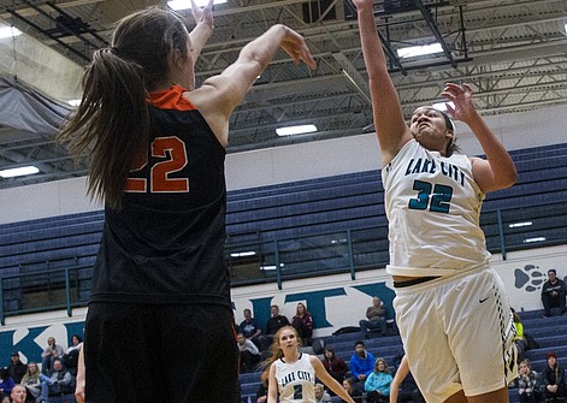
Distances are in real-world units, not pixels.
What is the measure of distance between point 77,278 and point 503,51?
1135cm

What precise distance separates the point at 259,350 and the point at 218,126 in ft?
53.7

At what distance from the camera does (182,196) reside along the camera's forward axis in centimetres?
257

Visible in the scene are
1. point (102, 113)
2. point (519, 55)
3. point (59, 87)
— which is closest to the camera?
point (102, 113)

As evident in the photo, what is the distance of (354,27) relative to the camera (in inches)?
831

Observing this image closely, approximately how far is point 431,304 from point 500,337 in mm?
293

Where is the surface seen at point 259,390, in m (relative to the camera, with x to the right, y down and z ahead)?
(-0.41, 3.34, 17.35)

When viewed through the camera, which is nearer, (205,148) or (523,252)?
(205,148)

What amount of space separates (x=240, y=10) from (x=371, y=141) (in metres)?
5.50

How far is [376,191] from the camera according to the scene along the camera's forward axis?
22.7 metres

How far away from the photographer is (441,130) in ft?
13.0

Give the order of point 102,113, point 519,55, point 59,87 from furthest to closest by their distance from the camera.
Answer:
point 519,55 > point 59,87 > point 102,113

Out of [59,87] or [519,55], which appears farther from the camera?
[519,55]

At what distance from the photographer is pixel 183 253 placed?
2.50 meters

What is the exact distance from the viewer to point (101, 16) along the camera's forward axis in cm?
2161

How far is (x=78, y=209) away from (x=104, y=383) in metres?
23.6

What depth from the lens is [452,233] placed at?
3718 millimetres

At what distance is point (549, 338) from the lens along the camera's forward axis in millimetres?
17003

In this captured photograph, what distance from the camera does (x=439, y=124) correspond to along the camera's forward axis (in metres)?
3.96

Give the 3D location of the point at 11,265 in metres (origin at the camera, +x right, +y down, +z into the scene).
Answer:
(-6.38, 1.56, 24.65)

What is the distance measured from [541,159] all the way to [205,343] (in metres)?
20.6

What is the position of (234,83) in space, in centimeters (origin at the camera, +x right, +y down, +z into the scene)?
(-13, -32, 275)
